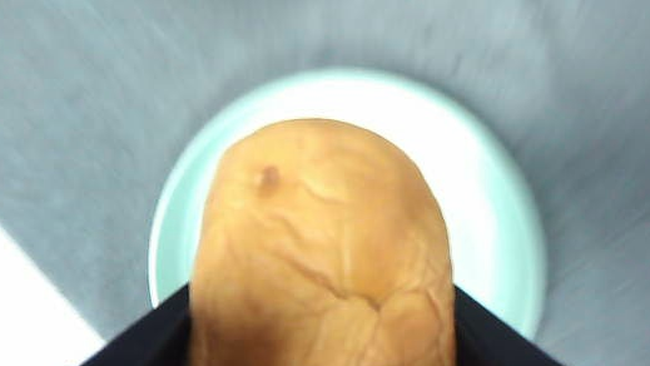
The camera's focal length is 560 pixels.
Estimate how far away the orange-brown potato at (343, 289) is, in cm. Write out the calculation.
True size ≈ 4.7 cm
Edge pixels: (190, 289), (452, 289)
Size in pixels = 452 − 190 = 262 px
Distance = focal length × true size ÷ size in pixels = 560 × 4.7 ÷ 262 = 10.0 cm
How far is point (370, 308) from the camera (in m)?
0.10
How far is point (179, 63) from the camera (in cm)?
33.4
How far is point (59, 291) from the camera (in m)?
0.33
